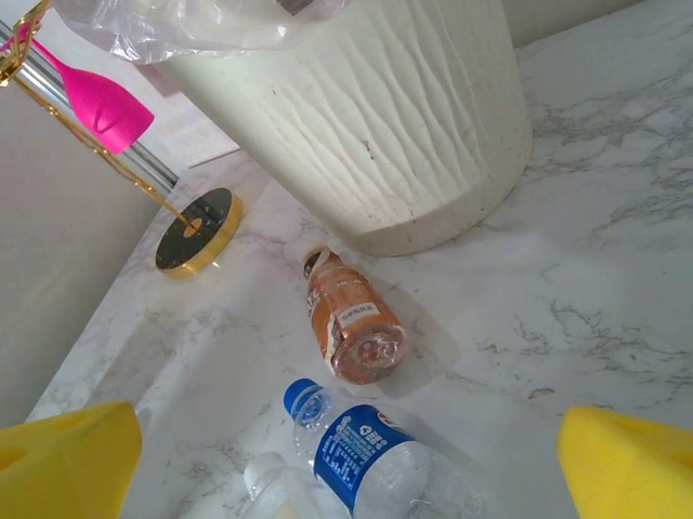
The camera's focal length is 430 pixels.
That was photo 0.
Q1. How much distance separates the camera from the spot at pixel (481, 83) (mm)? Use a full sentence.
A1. Seen from the camera, the spot at pixel (481, 83) lies at a depth of 285 mm.

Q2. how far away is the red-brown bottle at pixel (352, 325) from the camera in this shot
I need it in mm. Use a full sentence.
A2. From where the picture was taken, the red-brown bottle at pixel (352, 325) is about 284 mm away.

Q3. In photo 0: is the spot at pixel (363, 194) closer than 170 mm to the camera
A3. No

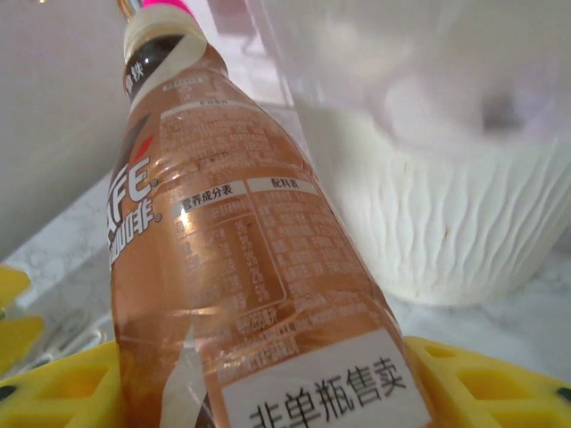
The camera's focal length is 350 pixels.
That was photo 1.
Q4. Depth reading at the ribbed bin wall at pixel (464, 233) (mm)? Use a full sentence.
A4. The camera sees the ribbed bin wall at pixel (464, 233) at a depth of 239 mm.

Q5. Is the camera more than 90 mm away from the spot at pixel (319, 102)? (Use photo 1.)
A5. Yes

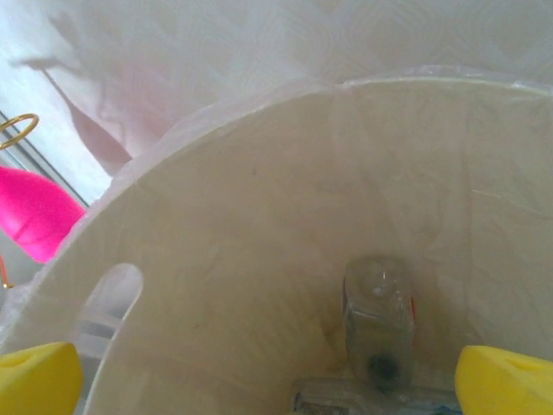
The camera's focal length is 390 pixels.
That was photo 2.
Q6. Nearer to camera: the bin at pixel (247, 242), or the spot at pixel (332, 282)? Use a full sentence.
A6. Between the spot at pixel (332, 282) and the bin at pixel (247, 242), the nearer to the camera turns out to be the bin at pixel (247, 242).

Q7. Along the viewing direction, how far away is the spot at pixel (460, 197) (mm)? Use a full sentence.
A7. The distance between the lens and the spot at pixel (460, 197) is 217 mm.

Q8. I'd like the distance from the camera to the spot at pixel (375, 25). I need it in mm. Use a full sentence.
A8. Seen from the camera, the spot at pixel (375, 25) lies at a depth of 220 mm.

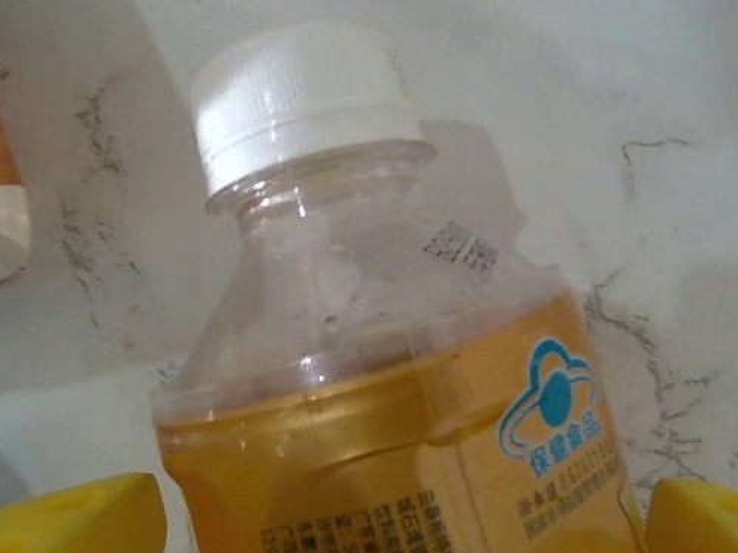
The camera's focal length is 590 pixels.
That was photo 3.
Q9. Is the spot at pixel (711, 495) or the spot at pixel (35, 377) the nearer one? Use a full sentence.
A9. For the spot at pixel (711, 495) versus the spot at pixel (35, 377), closer to the camera is the spot at pixel (711, 495).

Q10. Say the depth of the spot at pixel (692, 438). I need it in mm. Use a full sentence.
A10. Measured from the camera, the spot at pixel (692, 438) is 110 mm away.

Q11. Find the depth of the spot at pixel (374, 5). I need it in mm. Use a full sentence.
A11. The spot at pixel (374, 5) lies at roughly 109 mm from the camera.

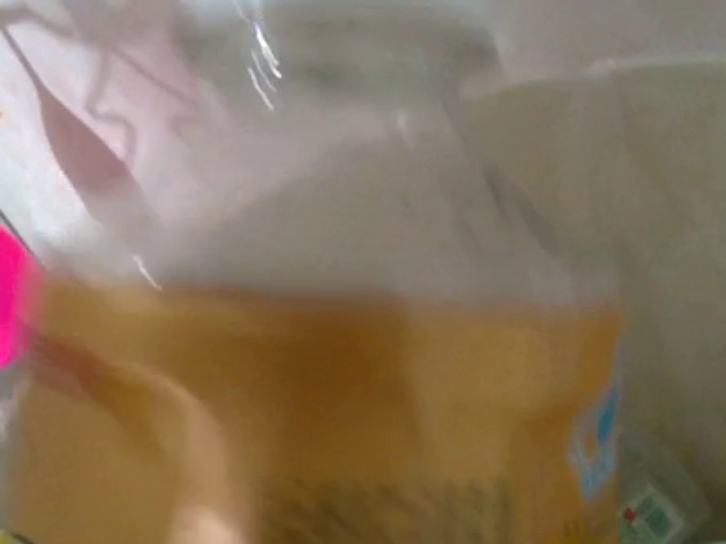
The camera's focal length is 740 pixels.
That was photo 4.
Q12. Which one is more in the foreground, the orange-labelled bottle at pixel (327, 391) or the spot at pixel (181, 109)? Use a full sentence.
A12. Looking at the orange-labelled bottle at pixel (327, 391) and the spot at pixel (181, 109), what sits nearer the lens is the orange-labelled bottle at pixel (327, 391).

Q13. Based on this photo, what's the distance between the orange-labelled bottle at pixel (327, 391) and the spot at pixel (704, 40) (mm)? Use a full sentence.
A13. distance from the orange-labelled bottle at pixel (327, 391) to the spot at pixel (704, 40) is roughly 224 mm

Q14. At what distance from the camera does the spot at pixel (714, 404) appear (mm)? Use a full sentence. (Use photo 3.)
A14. The distance between the lens and the spot at pixel (714, 404) is 110 mm.

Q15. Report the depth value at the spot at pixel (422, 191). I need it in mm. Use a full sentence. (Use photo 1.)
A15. The depth of the spot at pixel (422, 191) is 217 mm.

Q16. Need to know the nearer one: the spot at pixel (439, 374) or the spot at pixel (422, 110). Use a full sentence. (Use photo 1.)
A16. Between the spot at pixel (422, 110) and the spot at pixel (439, 374), the nearer to the camera turns out to be the spot at pixel (439, 374).

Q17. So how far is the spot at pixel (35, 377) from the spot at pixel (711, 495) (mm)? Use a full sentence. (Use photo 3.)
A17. In the real scene, the spot at pixel (35, 377) and the spot at pixel (711, 495) are separated by 117 mm, point to point.

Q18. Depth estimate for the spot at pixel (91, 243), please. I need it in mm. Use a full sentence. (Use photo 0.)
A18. The range from the camera to the spot at pixel (91, 243) is 771 mm.

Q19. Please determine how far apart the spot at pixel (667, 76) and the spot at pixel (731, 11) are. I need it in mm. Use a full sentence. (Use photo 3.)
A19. A straight line from the spot at pixel (667, 76) to the spot at pixel (731, 11) would be 18 mm long.

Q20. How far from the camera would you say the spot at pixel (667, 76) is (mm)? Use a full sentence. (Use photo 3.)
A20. The spot at pixel (667, 76) appears at a camera distance of 108 mm.

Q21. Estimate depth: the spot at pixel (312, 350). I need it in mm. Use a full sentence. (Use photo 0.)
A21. The range from the camera to the spot at pixel (312, 350) is 378 mm.

